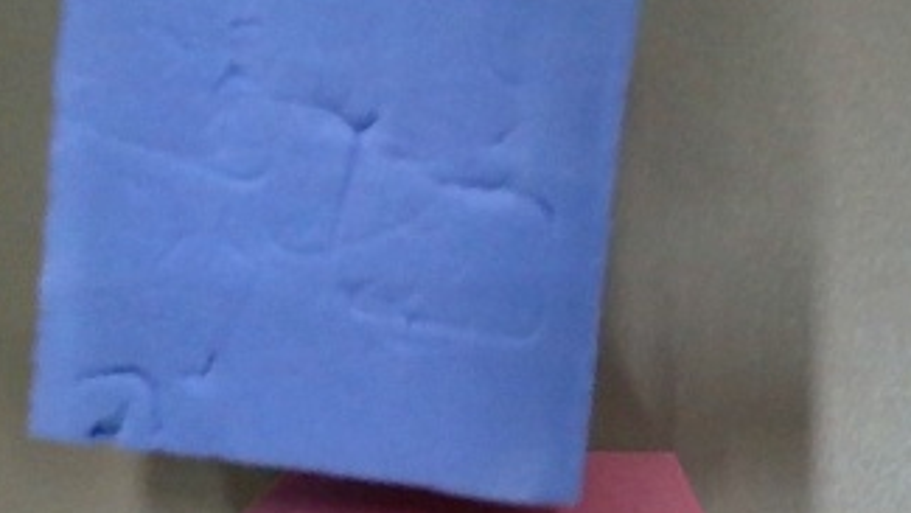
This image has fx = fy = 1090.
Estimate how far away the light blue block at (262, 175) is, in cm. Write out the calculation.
Real size ≈ 6.0 cm
Edges: (52, 150), (608, 217)
Apparent size = √((608 - 52)² + (217 - 150)²) = 560 px
Distance from the camera = focal length × real size / apparent size = 1090 × 6.0 / 560 = 11.7 cm
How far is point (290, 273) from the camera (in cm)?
11.5
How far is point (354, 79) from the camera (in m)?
0.113
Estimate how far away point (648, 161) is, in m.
0.169
